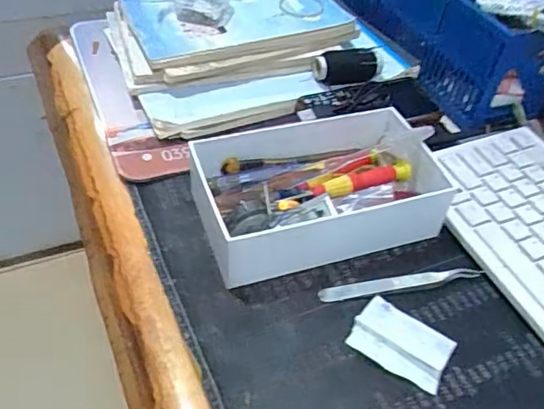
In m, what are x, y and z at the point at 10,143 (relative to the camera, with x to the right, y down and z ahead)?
(-0.494, -0.115, 1.036)

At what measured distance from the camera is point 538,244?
0.398m

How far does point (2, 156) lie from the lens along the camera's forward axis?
3.430ft

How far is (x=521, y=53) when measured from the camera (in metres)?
0.451

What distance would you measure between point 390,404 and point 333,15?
13.98 inches

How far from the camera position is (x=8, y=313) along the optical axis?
63.39 inches

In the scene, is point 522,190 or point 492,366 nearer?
point 492,366

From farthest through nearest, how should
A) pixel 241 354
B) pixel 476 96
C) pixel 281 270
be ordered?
pixel 476 96 > pixel 281 270 > pixel 241 354

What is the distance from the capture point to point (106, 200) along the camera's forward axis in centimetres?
42.2

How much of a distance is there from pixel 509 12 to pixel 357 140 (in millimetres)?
168

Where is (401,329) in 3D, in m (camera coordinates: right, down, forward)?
(0.083, 0.081, 0.352)

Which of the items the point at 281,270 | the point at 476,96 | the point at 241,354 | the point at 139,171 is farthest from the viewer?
the point at 476,96

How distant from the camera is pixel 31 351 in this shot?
1643 millimetres

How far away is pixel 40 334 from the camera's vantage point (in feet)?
5.398

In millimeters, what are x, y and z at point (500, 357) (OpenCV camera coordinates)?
(145, 97, 347)

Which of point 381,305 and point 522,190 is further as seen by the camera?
point 522,190

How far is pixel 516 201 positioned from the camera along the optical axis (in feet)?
1.400

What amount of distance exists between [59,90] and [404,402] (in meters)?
0.417

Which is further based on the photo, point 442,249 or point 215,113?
point 215,113

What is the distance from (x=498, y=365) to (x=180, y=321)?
0.665 ft

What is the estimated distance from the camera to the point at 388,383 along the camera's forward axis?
1.082 ft

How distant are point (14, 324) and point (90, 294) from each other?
0.233 m

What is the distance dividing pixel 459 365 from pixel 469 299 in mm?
53
